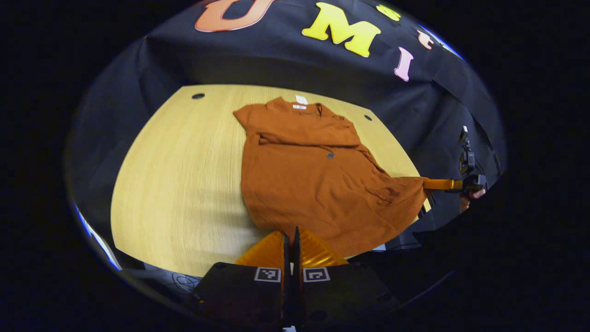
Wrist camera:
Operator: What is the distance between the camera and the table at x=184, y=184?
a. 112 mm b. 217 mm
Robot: b
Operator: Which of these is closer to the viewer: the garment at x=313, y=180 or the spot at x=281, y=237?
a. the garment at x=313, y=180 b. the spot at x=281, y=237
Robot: b
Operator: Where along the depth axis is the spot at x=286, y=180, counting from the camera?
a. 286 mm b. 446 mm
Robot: a
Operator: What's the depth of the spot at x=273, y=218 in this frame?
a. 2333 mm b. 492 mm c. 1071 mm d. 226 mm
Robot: d
